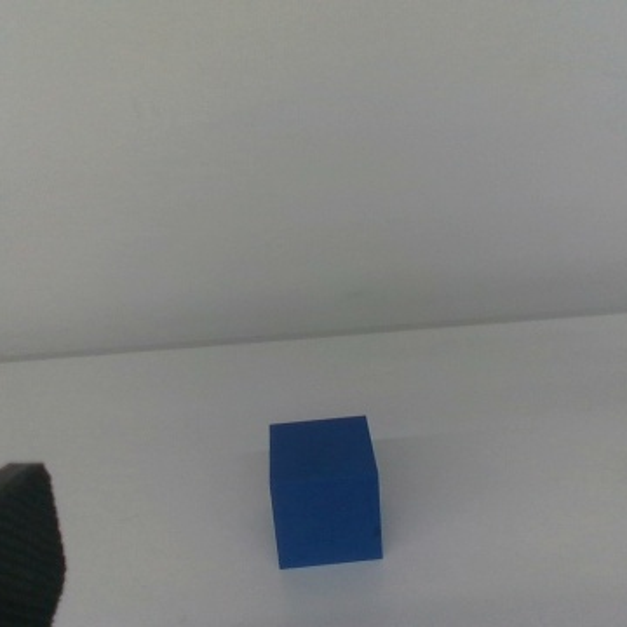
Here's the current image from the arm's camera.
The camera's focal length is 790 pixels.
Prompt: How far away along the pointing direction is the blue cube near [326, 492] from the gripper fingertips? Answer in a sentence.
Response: Moving straight along its axis, the tool tip reaches the level of the blue cube near [326, 492] after 202 mm.

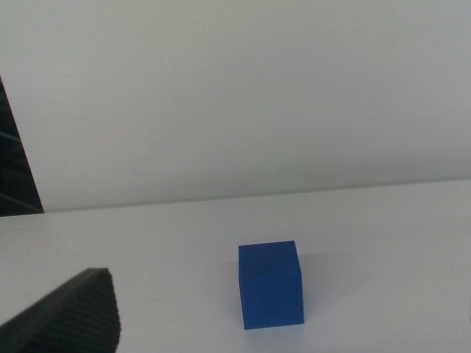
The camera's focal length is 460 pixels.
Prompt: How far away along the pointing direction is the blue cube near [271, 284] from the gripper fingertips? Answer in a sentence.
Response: Moving straight along its axis, the tool tip reaches the level of the blue cube near [271, 284] after 202 mm.

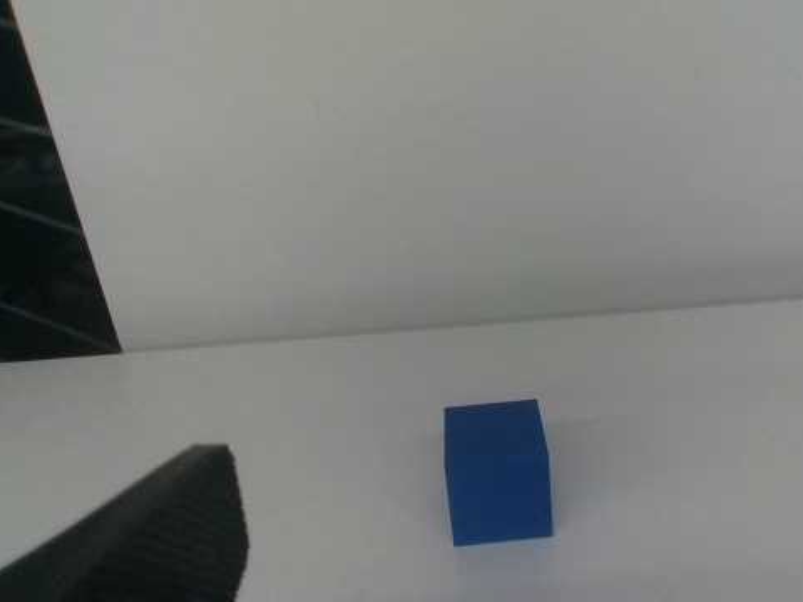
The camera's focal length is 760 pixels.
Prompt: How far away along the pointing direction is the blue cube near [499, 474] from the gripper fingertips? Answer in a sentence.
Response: Moving straight along its axis, the tool tip reaches the level of the blue cube near [499, 474] after 202 mm.

